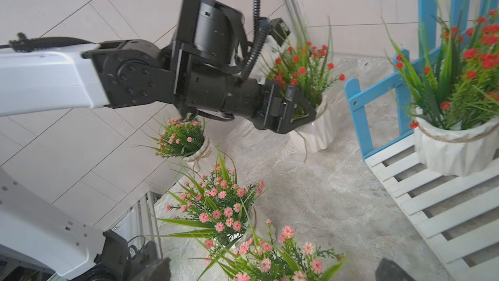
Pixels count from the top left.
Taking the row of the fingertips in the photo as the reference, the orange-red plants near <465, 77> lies above it.
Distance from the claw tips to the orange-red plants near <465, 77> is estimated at 0.252 m.
